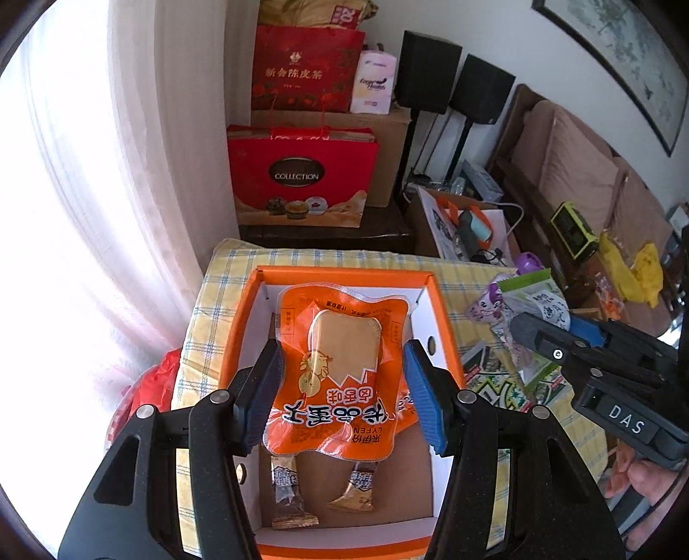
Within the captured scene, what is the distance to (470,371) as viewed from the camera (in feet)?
0.84

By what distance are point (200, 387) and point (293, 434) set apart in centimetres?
18.4

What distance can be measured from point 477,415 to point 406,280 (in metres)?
0.19

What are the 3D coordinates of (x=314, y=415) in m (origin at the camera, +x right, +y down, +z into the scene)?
(-0.011, 0.057, 0.098)

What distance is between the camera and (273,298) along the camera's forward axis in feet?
0.86

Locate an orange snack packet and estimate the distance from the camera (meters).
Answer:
[336,371], 0.102 meters

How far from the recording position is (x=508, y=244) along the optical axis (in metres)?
0.74

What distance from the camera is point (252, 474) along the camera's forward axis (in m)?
0.17

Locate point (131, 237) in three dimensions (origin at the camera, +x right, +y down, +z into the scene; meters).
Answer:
(-0.217, -0.041, 0.207)

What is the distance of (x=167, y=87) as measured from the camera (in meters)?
0.17

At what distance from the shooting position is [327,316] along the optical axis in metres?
0.11

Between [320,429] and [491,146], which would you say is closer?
[320,429]

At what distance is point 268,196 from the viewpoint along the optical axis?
552 mm

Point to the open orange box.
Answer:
[345, 272]

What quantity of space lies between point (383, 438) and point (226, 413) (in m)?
0.07

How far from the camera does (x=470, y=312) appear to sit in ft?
1.02

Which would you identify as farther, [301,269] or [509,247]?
[509,247]

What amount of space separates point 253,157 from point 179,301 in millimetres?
316

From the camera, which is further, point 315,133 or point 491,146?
point 491,146
